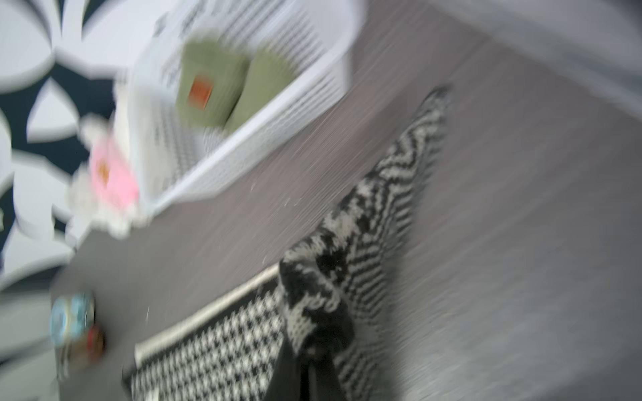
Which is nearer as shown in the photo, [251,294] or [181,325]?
[251,294]

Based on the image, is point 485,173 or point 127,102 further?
point 127,102

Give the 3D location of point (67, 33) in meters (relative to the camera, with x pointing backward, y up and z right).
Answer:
(-0.379, 0.265, -0.416)

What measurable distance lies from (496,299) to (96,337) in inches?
29.81

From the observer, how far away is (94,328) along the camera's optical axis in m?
0.53

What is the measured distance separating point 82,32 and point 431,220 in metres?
0.62

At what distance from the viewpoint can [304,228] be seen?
0.31 meters

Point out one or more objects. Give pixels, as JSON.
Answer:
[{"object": "cloth", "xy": [347, 243]}, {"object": "white perforated basket", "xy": [278, 114]}]

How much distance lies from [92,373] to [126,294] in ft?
0.78

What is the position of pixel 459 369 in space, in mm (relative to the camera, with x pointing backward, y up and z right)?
(-211, -147, 137)

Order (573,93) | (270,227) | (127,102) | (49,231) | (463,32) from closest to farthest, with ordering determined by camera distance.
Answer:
1. (573,93)
2. (463,32)
3. (270,227)
4. (127,102)
5. (49,231)

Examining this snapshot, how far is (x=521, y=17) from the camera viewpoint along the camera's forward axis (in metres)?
0.22

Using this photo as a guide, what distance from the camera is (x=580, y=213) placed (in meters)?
0.18

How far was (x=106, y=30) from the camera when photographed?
1.303ft

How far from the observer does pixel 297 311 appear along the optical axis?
8.2 centimetres

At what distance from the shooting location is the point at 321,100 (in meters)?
0.26

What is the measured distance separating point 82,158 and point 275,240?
54.5cm

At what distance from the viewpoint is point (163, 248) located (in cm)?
46.7
